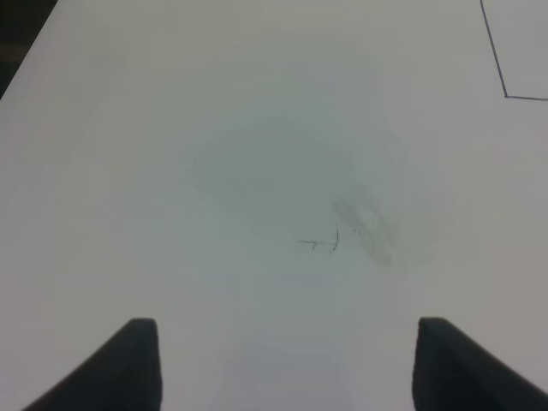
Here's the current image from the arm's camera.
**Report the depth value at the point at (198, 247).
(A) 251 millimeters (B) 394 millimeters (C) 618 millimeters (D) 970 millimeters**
B

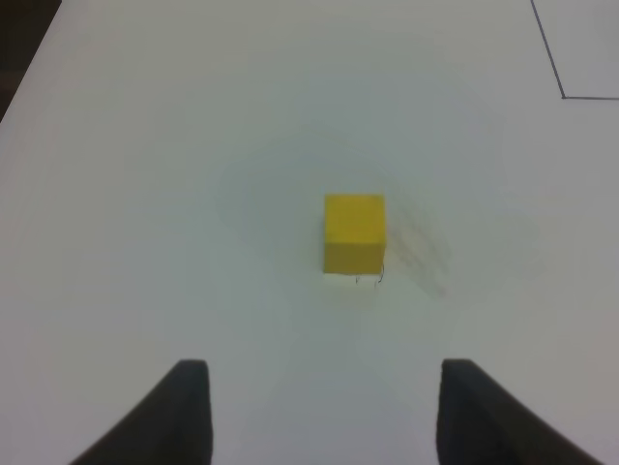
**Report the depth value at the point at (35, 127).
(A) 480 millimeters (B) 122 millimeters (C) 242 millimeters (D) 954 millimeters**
A

